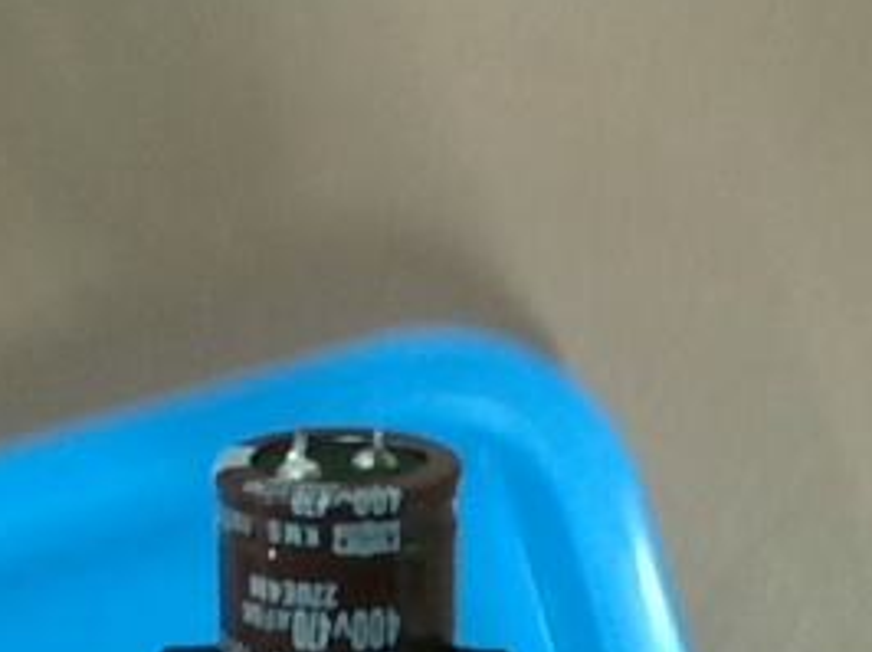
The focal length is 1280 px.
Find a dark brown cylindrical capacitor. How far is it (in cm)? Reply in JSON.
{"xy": [329, 637], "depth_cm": 14.7}
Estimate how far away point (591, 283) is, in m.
0.248
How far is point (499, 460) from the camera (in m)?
0.236
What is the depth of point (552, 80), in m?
0.246
